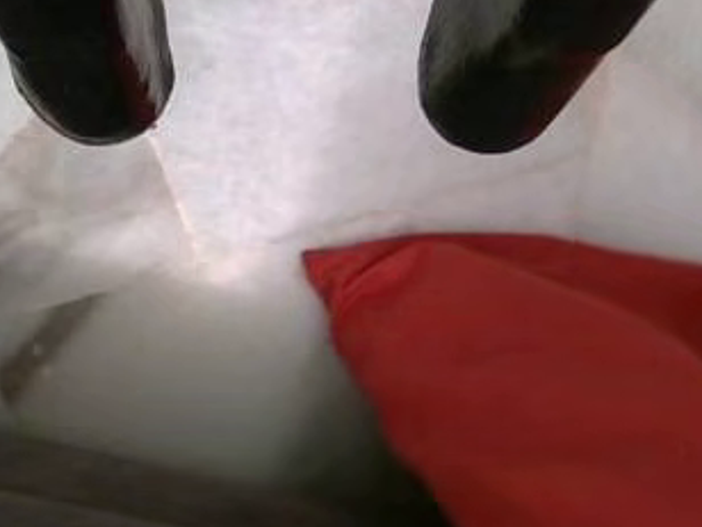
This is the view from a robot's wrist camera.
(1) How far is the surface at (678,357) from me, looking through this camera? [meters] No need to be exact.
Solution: Around 0.41 meters
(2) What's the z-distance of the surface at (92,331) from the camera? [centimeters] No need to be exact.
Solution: Around 64 centimeters
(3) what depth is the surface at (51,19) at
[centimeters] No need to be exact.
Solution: Around 7 centimeters
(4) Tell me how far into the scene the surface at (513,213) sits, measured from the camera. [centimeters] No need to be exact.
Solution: Around 67 centimeters
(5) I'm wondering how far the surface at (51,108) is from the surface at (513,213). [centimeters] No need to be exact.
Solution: Around 61 centimeters
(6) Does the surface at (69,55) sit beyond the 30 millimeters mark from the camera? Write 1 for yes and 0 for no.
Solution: 1
